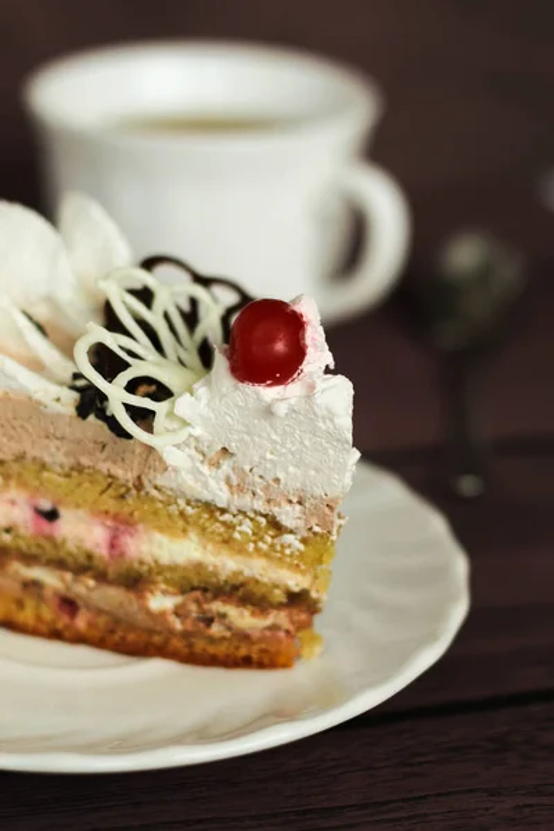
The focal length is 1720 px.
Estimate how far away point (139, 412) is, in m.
0.331
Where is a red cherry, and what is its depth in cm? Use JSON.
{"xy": [267, 344], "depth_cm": 31.5}
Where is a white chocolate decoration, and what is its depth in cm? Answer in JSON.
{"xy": [150, 355], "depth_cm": 33.3}
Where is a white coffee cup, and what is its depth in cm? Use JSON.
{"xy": [227, 172], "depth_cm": 44.1}
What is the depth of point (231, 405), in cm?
32.3
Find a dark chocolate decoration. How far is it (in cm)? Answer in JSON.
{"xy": [119, 364], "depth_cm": 33.0}
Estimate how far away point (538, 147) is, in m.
0.633
